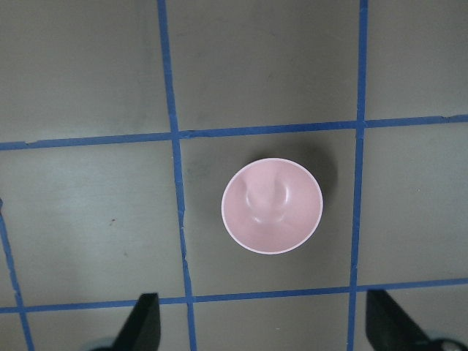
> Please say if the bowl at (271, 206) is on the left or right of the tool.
The bowl at (271, 206)? right.
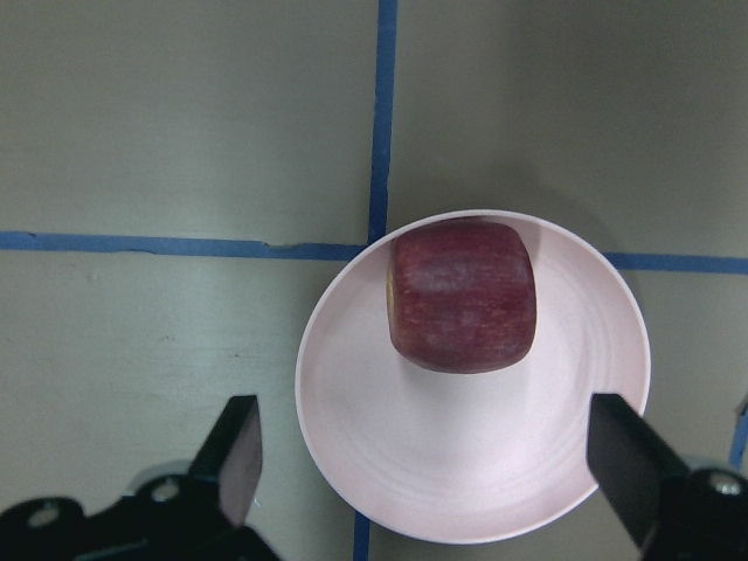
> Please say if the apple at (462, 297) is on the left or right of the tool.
The apple at (462, 297)? right.
